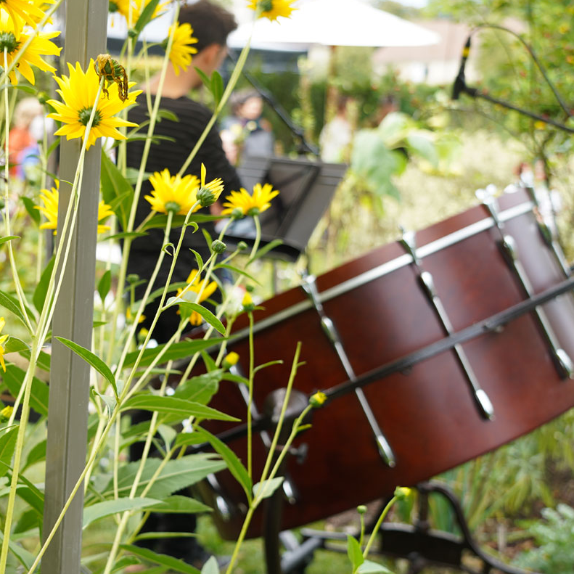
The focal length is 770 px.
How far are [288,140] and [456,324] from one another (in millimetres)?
9139

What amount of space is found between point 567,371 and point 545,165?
1118 millimetres

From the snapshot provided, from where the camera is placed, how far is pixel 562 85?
9.48ft

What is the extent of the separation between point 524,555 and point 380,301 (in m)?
1.20

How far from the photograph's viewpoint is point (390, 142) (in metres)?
5.76

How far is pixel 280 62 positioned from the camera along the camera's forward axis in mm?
16179

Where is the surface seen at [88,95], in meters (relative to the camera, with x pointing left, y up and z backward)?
(0.13, 0.13, -0.52)

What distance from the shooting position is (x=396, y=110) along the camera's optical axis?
351 inches

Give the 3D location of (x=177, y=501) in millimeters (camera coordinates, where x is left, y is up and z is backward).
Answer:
(111, -217, -783)

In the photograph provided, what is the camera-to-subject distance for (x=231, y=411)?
5.50 ft

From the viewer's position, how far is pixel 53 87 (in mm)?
1304

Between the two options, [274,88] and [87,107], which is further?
[274,88]

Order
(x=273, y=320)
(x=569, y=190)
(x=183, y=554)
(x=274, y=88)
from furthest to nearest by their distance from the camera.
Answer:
(x=274, y=88), (x=569, y=190), (x=183, y=554), (x=273, y=320)

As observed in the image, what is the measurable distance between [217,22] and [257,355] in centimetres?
99

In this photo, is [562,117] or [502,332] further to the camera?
[562,117]

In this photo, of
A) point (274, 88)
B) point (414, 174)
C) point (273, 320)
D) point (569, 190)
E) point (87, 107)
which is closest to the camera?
point (87, 107)

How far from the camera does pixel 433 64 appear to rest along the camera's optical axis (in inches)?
1012

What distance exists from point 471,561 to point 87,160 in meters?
2.42

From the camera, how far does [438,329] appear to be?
1671 mm

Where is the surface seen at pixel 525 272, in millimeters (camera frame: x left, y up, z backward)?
(-561, 34, -1819)

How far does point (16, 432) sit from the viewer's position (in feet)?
2.03

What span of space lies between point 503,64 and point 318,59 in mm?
14273

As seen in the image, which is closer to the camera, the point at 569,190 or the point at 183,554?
the point at 183,554
